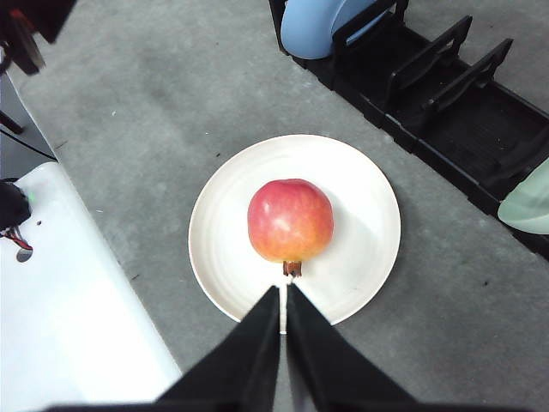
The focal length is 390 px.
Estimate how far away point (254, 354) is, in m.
0.08
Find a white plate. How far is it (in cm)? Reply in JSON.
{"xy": [340, 281], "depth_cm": 35.8}
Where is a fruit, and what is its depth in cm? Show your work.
Position in the image: (290, 218)
Endpoints: (259, 253), (319, 189)
Size in the image = sqrt((319 - 259)^2 + (253 - 189)^2) = 88 px
Real size: about 7.7 cm
Distance = focal length * real size / size in the image = 390 * 7.7 / 88 = 34.1 cm
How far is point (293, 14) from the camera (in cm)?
37.2
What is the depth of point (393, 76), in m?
0.36
